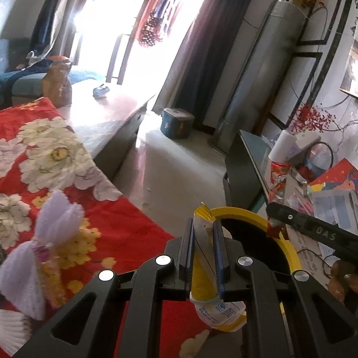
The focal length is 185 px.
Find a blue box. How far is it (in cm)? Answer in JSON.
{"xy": [177, 126], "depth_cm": 171.9}
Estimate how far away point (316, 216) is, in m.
0.63
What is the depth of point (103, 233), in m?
0.20
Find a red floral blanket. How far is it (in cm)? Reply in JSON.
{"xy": [121, 222], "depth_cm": 22.9}
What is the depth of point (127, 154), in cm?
133.5
